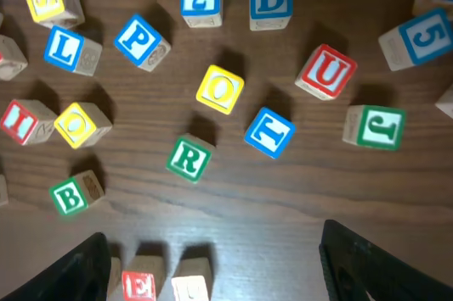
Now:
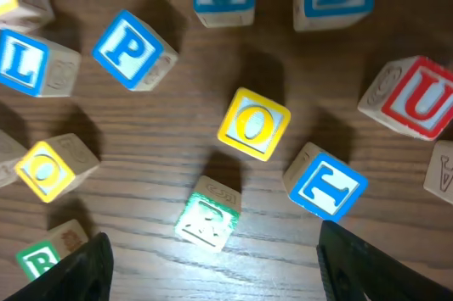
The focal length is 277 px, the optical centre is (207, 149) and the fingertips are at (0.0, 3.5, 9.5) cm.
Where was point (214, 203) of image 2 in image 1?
[194, 146]
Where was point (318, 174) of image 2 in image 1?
[263, 122]
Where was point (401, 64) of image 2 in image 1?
[315, 50]
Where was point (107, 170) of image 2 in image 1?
[117, 131]
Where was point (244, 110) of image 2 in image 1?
[213, 79]
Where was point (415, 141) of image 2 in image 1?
[334, 106]
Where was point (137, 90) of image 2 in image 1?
[142, 68]
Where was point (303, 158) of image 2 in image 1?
[256, 116]
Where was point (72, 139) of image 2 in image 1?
[94, 106]
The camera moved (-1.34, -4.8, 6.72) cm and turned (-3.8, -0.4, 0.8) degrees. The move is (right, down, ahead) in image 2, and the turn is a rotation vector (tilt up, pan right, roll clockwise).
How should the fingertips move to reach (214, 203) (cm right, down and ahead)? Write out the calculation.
In image 1: (194, 146)
Lens distortion: small
Without the rotation = (194, 146) rotated by (3.8, 0.4, -0.8) degrees = (196, 128)
Disparity in y = 128 - 203 = -75 px
Pixels from centre = 128 - 149 = -21 px
Depth = (focal length * move down - pixels from centre * move ahead) / disparity = (277 * (-4.8) - (-21) * 6.72) / (-75) = (-1329.6 - (-141.12)) / (-75) = -1188.48 / (-75) = 15.8 cm
Right of the camera = (x - centre x) * depth / focal length = (214 - 207) * 15.8 / 277 = 0.4 cm
Down from the camera = (y - centre y) * depth / focal length = (203 - 149) * 15.8 / 277 = 3.1 cm
Offset = (right, down, depth) - fingertips = (0.4, 3.1, 15.8) - (0.0, 3.5, 9.5) = (0.4, -0.4, 6.3) cm
Between the fingers? no
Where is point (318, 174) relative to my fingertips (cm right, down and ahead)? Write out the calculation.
In image 1: (263, 122)
Lens distortion: small
Without the rotation = (263, 122) rotated by (3.8, 0.4, -0.8) degrees = (265, 102)
Disparity in y = 102 - 174 = -72 px
Pixels from centre = 102 - 149 = -47 px
Depth = (focal length * move down - pixels from centre * move ahead) / disparity = (277 * (-4.8) - (-47) * 6.72) / (-72) = (-1329.6 - (-315.84)) / (-72) = -1013.76 / (-72) = 14.1 cm
Right of the camera = (x - centre x) * depth / focal length = (318 - 207) * 14.1 / 277 = 5.7 cm
Down from the camera = (y - centre y) * depth / focal length = (174 - 149) * 14.1 / 277 = 1.3 cm
Offset = (right, down, depth) - fingertips = (5.7, 1.3, 14.1) - (0.0, 3.5, 9.5) = (5.7, -2.2, 4.6) cm
Between the fingers? no
